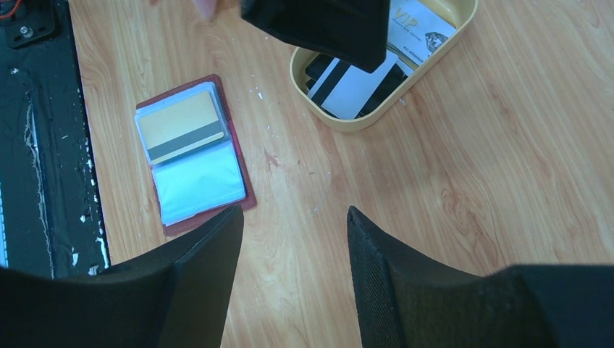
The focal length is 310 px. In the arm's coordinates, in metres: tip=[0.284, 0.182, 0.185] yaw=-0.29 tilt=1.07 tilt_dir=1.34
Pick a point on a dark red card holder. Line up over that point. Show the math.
Dark red card holder: at (248, 202)
Going straight down, the gripper lands at: (316, 224)
Error right in the picture ≈ -0.070 m
Error up in the picture ≈ 0.023 m
Picture right, in the arm's axes = (cos(yaw), sin(yaw)) = (cos(-0.29), sin(-0.29)) = (0.958, -0.286)
Picture up, in the arm's axes = (-sin(yaw), cos(yaw)) = (0.286, 0.958)
Move = error right · picture right + error up · picture up = -0.070 · (0.958, -0.286) + 0.023 · (0.286, 0.958) = (-0.060, 0.042) m
Goal = tip + move = (0.284, 0.182) + (-0.060, 0.042) = (0.224, 0.224) m
Distance to move = √((-0.060)² + 0.042²) = 0.073 m
Lined up before moving (within 0.02 m)? 0.073 ≥ 0.02, so no
